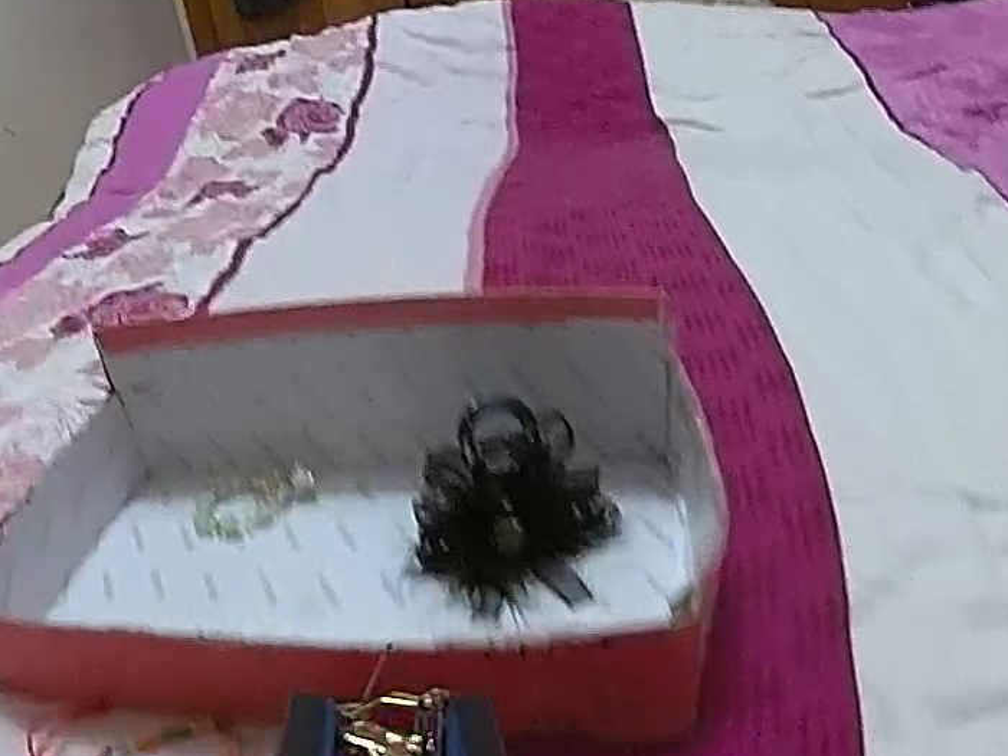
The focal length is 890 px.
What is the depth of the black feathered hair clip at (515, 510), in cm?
35.3
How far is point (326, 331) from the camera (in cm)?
39.0
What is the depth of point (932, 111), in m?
0.81
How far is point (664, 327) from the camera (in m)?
0.34
